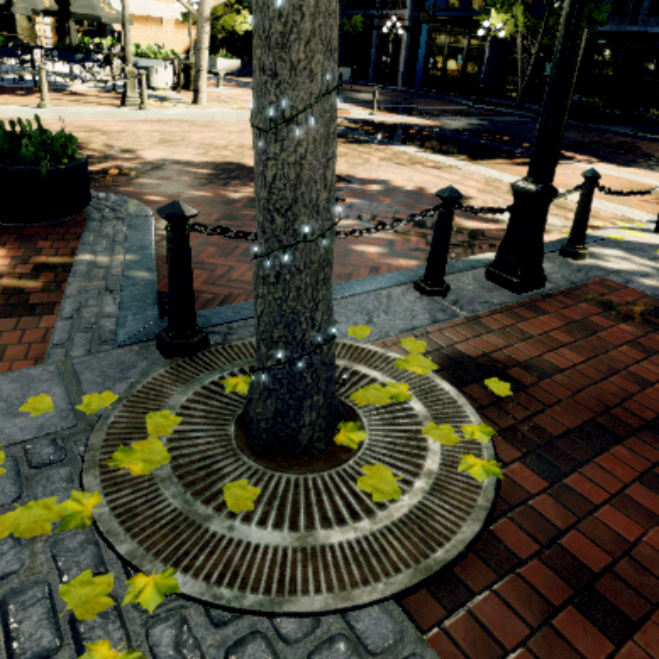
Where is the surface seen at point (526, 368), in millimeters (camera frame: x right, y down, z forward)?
(1237, 234, 3357)

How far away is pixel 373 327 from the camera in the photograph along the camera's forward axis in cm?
365

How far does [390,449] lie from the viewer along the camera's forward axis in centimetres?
257

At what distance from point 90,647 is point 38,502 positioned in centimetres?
67

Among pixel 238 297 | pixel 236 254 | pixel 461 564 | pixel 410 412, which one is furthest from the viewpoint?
pixel 236 254

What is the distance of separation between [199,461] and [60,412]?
0.77m

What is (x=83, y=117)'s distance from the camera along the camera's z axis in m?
11.5

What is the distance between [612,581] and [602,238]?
4809mm

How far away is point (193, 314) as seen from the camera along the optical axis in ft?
10.4

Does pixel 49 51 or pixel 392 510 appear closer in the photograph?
pixel 392 510

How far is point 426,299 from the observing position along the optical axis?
412cm

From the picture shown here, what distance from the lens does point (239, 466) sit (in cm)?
242

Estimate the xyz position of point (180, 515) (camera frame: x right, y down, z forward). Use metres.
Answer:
(-0.56, 0.70, 2.17)

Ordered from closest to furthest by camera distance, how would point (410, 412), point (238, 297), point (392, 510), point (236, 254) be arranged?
1. point (392, 510)
2. point (410, 412)
3. point (238, 297)
4. point (236, 254)

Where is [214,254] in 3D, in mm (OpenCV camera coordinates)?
(-1046, -704, 5018)

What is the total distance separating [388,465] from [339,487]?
0.26 meters

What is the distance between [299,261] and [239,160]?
7.37 m

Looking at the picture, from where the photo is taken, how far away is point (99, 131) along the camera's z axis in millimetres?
10255

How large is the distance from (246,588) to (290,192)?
1.39 m

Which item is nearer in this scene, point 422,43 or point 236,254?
point 236,254

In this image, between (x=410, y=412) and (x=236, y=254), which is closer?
(x=410, y=412)

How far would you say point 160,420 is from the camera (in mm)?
2652

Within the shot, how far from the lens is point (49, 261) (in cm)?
433
